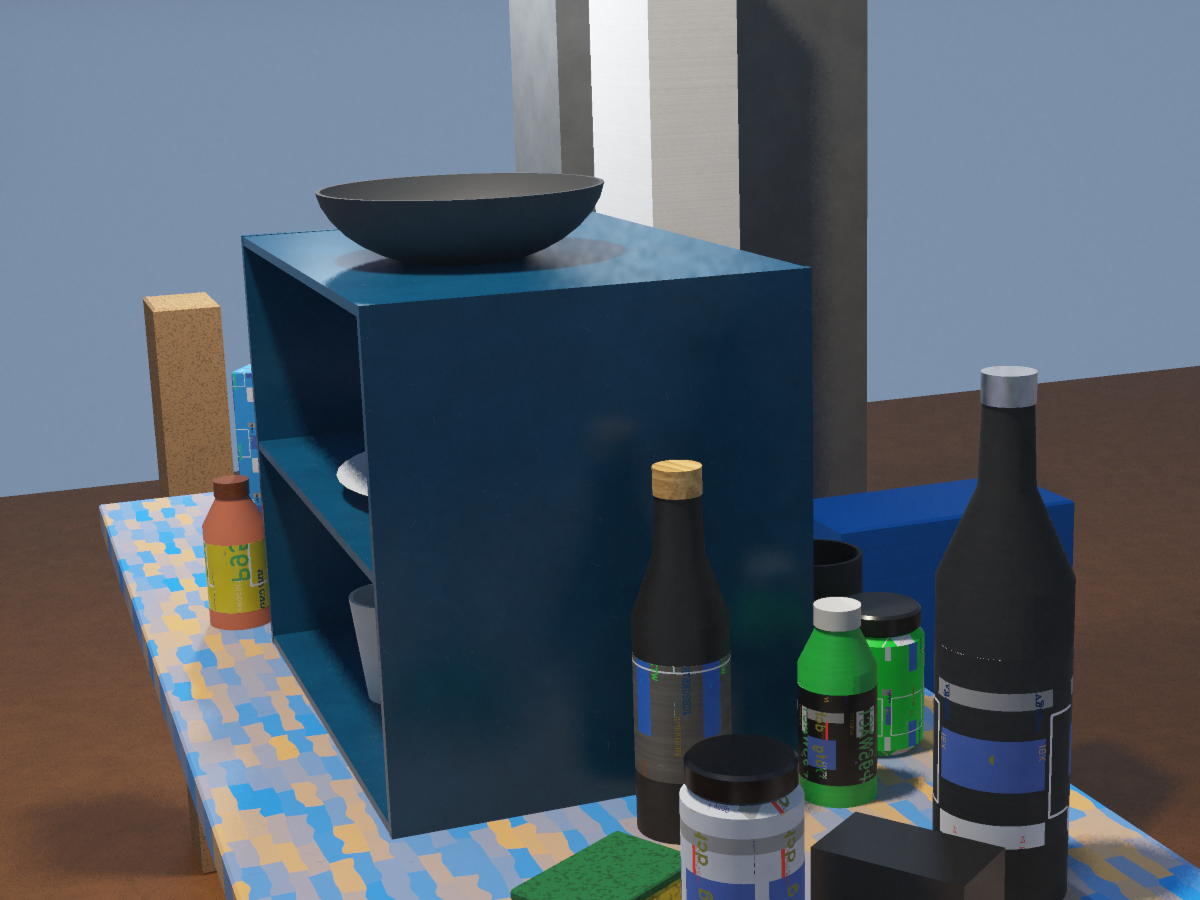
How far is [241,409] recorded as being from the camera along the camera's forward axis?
1.577 m

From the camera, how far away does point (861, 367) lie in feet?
9.919

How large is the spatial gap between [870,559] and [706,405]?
141.8 cm

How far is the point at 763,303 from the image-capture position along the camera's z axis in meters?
1.158

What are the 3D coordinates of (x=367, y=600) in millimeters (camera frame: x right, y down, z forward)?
(-173, 112, 1375)

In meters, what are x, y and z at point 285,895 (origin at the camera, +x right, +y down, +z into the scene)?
(-0.184, 0.260, 1.078)

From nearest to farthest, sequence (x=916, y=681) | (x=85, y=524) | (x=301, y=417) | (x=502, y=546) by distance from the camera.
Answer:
(x=502, y=546)
(x=916, y=681)
(x=301, y=417)
(x=85, y=524)

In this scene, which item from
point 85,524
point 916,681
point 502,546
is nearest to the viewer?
point 502,546

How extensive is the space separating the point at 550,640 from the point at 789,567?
0.168m

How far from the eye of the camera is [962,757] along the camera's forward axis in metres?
1.017

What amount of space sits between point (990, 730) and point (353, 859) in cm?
39.3

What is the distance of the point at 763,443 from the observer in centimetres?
117.9

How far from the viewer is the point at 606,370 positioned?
113.1 cm

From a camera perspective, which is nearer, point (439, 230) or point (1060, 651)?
point (1060, 651)

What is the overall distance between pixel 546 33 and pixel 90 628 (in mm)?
2159

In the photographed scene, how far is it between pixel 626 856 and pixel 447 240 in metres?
0.410

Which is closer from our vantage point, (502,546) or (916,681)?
(502,546)

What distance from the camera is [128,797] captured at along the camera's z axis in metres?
3.360

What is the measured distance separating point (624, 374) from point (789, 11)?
6.066 feet

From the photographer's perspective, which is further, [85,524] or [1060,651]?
[85,524]

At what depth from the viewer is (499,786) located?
45.84 inches

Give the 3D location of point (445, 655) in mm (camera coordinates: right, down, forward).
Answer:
(-95, 126, 1133)

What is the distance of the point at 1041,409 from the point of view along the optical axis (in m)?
6.264
